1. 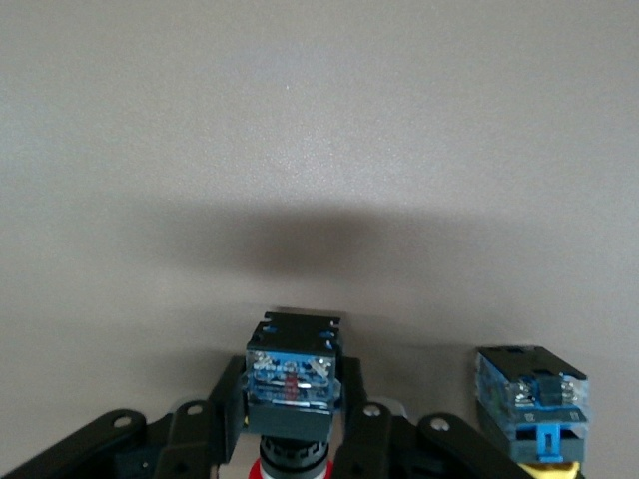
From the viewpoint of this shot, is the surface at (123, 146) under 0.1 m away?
No
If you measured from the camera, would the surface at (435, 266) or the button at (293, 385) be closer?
button at (293, 385)
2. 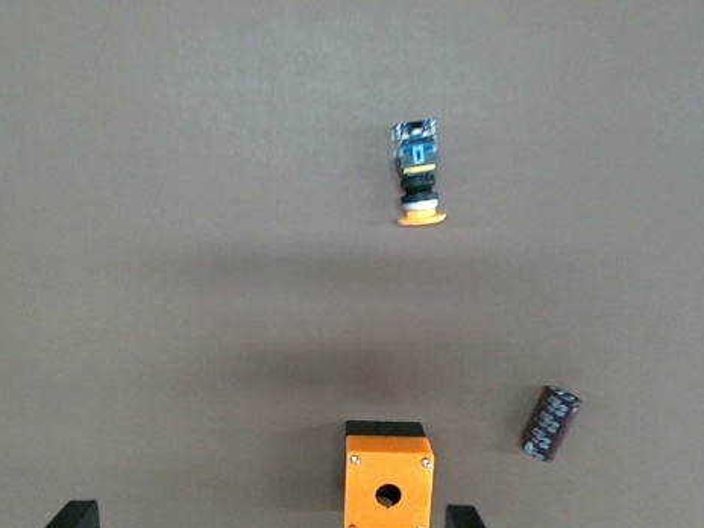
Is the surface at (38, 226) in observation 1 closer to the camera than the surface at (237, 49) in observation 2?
Yes
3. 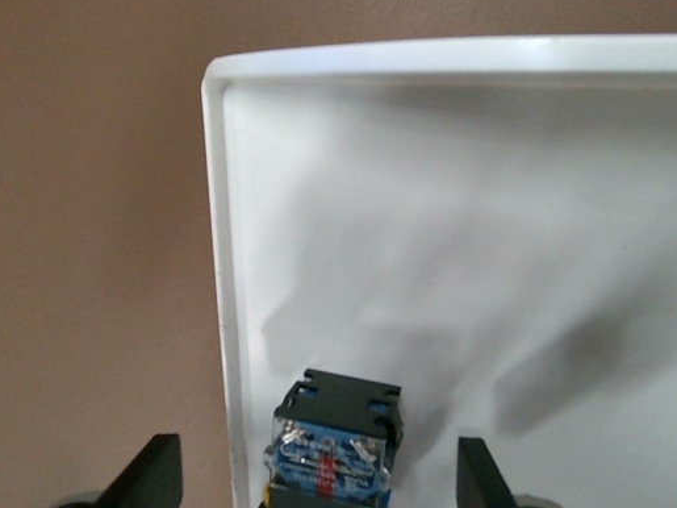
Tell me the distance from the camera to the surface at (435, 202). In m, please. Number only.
0.157
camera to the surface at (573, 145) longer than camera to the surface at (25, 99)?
No
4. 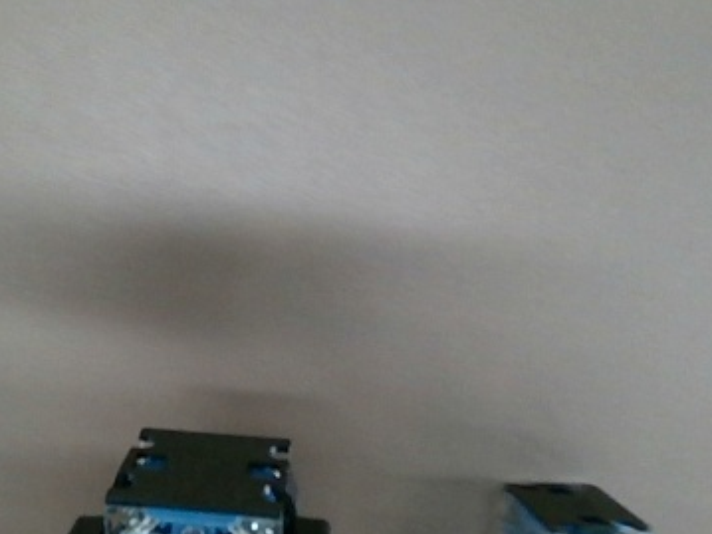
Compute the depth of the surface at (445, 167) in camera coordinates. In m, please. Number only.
0.237
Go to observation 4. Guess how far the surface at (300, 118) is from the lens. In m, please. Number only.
0.229
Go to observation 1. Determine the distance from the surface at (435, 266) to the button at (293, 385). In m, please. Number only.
0.081
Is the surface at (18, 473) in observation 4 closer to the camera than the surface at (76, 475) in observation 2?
Yes
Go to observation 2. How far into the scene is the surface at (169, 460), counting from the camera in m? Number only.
0.534
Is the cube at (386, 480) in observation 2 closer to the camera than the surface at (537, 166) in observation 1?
No
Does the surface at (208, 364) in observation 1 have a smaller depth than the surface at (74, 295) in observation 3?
Yes
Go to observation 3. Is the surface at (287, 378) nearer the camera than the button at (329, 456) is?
No
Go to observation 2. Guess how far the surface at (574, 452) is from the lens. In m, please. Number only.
0.547
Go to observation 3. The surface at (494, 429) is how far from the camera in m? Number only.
0.174
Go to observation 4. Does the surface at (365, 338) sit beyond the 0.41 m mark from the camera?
No
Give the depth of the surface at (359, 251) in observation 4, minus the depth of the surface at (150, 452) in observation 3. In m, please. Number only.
0.099
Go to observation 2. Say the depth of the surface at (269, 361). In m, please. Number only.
0.522
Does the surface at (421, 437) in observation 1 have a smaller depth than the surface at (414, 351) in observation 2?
Yes
